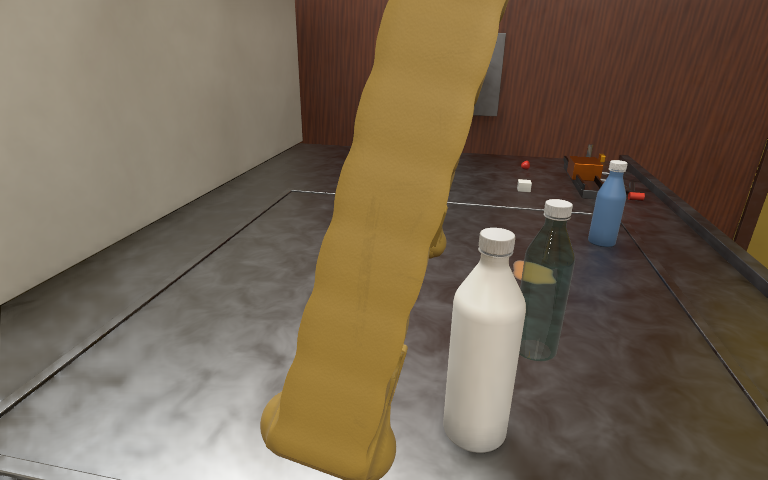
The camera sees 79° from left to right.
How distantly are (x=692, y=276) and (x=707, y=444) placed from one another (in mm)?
459

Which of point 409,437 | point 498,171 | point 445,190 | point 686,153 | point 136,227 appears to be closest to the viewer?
point 445,190

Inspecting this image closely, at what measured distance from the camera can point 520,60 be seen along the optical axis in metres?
1.739

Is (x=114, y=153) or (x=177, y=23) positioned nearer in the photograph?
(x=114, y=153)

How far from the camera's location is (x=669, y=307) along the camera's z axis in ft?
2.533

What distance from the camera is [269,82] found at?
153.7 centimetres

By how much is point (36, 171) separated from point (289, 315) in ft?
1.549

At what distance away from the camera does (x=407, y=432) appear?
519 millimetres

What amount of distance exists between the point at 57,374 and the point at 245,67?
103.4cm

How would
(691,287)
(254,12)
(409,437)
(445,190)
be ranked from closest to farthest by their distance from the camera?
(445,190) < (409,437) < (691,287) < (254,12)

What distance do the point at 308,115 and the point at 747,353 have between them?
5.632 feet

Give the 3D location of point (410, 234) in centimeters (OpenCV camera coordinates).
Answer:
(0.7, -0.1, 12.0)

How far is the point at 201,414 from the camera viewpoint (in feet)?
1.770

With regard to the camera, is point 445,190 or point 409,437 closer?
point 445,190

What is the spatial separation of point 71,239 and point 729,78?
6.643ft

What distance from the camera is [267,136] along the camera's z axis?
5.116ft

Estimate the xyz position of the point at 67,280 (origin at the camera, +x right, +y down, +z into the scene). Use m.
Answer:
(-0.565, 0.072, 0.829)

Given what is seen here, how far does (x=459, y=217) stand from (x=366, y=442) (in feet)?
3.429

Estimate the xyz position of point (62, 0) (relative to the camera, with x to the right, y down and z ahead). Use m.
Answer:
(-0.532, -0.396, 0.767)

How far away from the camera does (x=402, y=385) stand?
589mm

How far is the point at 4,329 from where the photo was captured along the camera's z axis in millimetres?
689

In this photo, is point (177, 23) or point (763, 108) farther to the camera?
point (763, 108)

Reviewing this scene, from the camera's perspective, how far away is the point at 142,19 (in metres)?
0.948
